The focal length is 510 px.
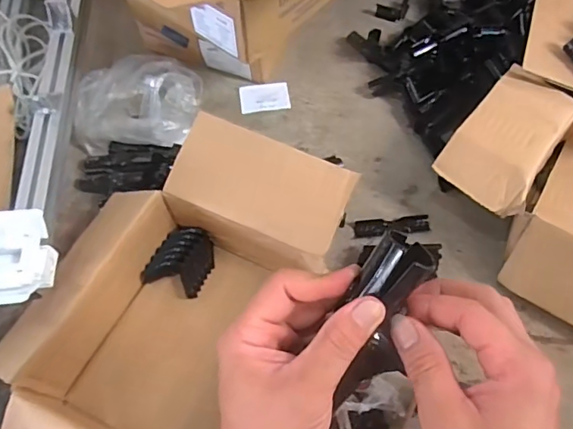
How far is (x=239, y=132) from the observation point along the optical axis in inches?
30.18

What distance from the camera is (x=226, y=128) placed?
2.514ft

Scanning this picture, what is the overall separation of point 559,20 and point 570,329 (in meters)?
0.571

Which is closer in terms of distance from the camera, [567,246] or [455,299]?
[455,299]

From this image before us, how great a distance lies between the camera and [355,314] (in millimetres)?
291

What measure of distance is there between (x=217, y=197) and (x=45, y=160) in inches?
10.35

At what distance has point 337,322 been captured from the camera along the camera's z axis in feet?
0.954

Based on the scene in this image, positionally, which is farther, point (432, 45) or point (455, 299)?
point (432, 45)

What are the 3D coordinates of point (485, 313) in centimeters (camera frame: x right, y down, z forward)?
(11.4, 5.7, 28.1)

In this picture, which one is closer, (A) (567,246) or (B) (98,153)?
(A) (567,246)

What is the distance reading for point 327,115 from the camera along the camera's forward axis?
3.320 ft

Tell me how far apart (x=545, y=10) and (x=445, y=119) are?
0.289m

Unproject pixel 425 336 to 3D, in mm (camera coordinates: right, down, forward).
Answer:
(82, 71, 294)

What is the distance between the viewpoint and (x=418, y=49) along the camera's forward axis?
969 millimetres

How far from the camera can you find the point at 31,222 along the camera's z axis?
699 mm

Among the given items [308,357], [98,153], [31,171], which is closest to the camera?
[308,357]

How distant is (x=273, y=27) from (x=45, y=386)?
65.9cm

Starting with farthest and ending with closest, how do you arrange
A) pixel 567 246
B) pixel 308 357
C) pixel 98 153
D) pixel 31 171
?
pixel 98 153 → pixel 31 171 → pixel 567 246 → pixel 308 357

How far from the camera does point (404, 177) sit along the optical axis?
0.923 metres

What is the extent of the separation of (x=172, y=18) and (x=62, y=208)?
403 mm

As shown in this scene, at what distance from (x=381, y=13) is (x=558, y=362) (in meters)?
0.823

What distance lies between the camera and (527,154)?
779 millimetres

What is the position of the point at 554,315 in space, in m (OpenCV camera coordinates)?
(0.413, 0.156, 0.749)
